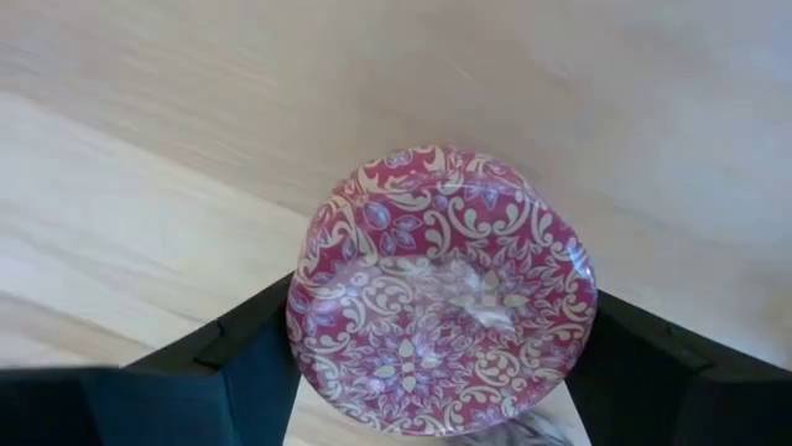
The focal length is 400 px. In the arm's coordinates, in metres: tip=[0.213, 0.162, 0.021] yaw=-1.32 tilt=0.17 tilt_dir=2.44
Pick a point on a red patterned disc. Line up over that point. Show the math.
Red patterned disc: at (439, 291)
Going straight down, the gripper lands at: (432, 288)
Offset right in the image ~ 0.002 m
Offset up in the image ~ 0.019 m
Image right, in the arm's axes = (cos(yaw), sin(yaw)) = (cos(-1.32), sin(-1.32)) = (0.248, -0.969)
Image up, in the arm's axes = (-sin(yaw), cos(yaw)) = (0.969, 0.248)
Move = offset right * image right + offset up * image up = 0.002 * (0.248, -0.969) + 0.019 * (0.969, 0.248) = (0.019, 0.003) m
New position = tip + move = (0.213, 0.162) + (0.019, 0.003) = (0.232, 0.165) m
Distance to move = sqrt(0.019**2 + 0.003**2) = 0.019 m
Lined up to begin with (within 0.02 m)? 0.019 < 0.02, so yes
